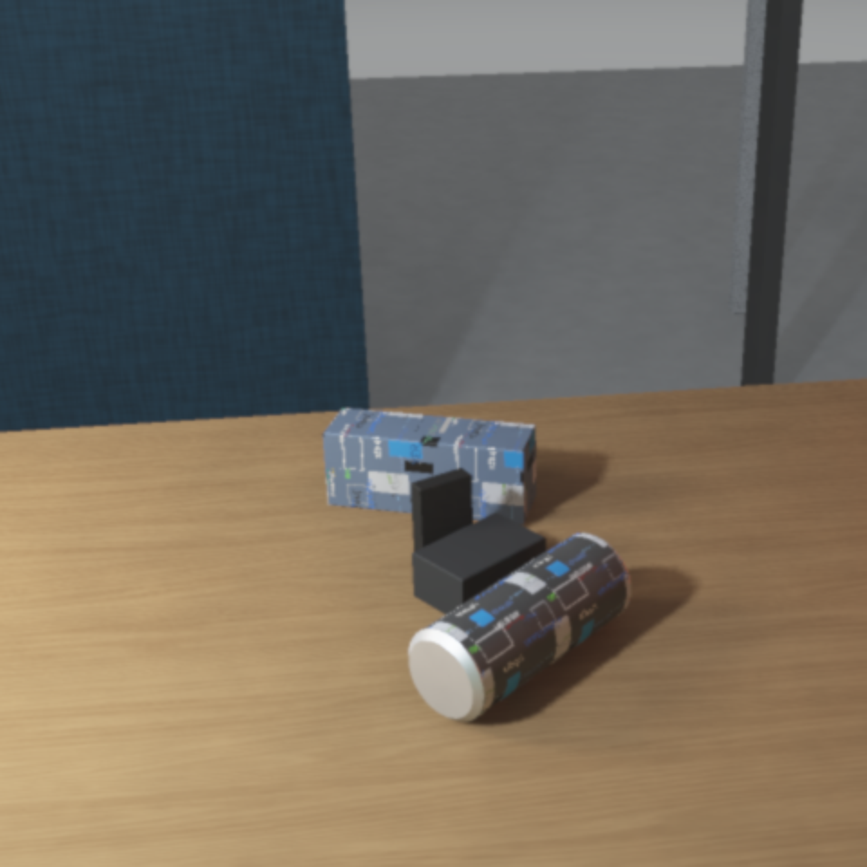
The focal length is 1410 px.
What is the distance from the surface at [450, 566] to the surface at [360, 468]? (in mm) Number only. 140
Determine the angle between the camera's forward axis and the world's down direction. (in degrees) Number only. 64
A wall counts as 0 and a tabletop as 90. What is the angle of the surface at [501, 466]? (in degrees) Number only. 0
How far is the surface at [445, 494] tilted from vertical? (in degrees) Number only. 1
